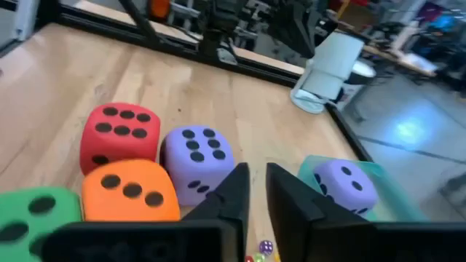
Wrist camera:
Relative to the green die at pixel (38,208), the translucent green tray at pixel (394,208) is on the right in the image.
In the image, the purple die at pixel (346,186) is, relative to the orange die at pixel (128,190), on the right.
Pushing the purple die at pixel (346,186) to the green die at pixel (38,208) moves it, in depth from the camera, closer
